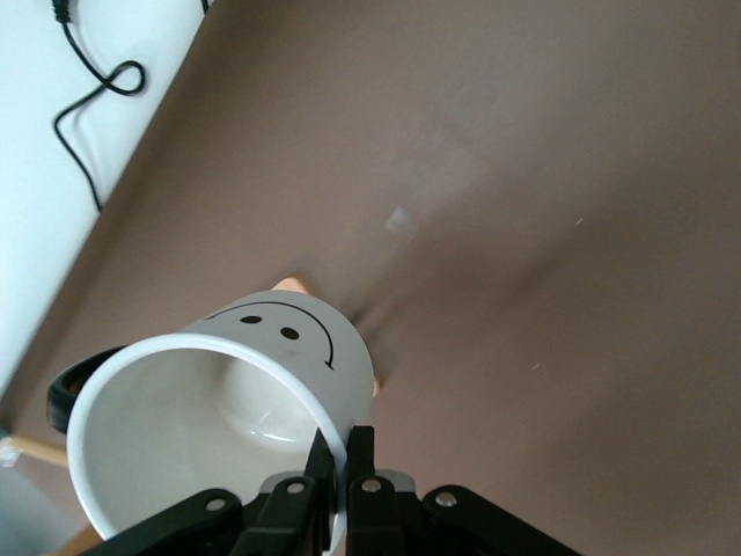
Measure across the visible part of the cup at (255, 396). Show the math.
Real size ≈ 11.8 cm
Edges: (69, 455), (370, 360)
Size in pixels = √((370 − 69)² + (455 − 360)²) = 316 px
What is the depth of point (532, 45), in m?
0.381
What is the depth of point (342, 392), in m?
0.158
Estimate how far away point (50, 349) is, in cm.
60.4
